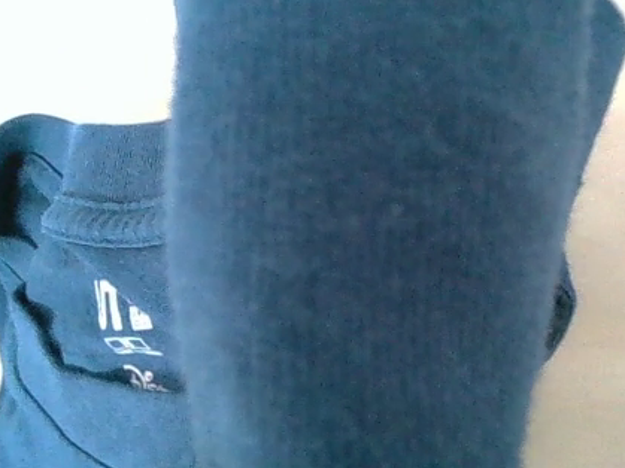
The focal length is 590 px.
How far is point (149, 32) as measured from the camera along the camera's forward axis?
8.33 inches

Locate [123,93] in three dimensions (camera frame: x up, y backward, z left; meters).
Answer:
(0.052, -0.223, 0.070)

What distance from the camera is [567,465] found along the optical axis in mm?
128

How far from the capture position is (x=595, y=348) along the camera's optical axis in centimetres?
12.4

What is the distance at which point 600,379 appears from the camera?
0.404 feet

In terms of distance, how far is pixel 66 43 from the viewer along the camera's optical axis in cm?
24.5

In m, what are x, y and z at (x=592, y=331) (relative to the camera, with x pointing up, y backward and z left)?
(-0.021, -0.124, -0.062)

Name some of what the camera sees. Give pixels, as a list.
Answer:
- t-shirt (378, 185)

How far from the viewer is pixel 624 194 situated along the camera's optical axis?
0.119 metres

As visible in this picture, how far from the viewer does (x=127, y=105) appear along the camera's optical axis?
222mm

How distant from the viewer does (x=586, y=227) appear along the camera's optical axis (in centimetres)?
12.4
